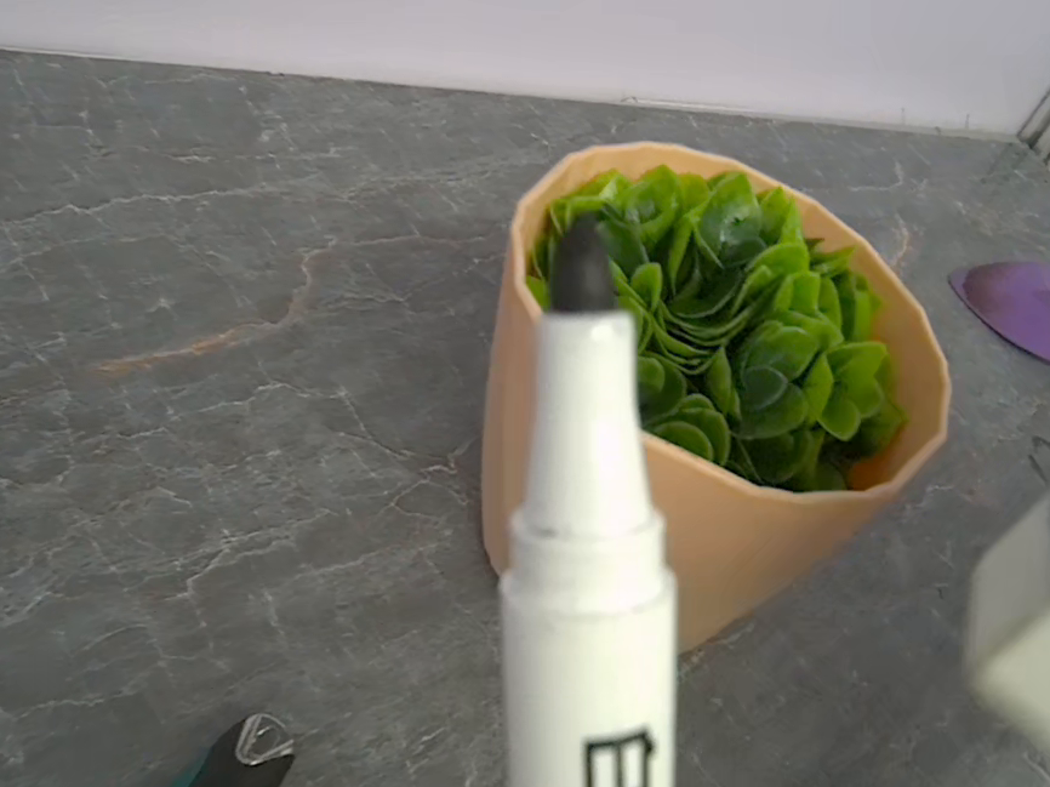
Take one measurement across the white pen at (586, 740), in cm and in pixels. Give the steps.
True size ≈ 1.2 cm
Edge pixels: (507, 740), (674, 740)
Apparent size = 674 − 507 = 167 px
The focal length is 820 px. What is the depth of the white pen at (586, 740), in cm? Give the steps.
Depth = focal length × true size ÷ apparent size = 820 × 1.2 ÷ 167 = 5.9 cm
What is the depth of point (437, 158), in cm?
43.9
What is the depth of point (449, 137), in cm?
45.0
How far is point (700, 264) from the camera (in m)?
0.247
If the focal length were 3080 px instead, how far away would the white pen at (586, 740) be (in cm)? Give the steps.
Depth = focal length × true size ÷ apparent size = 3080 × 1.2 ÷ 167 = 22.1 cm
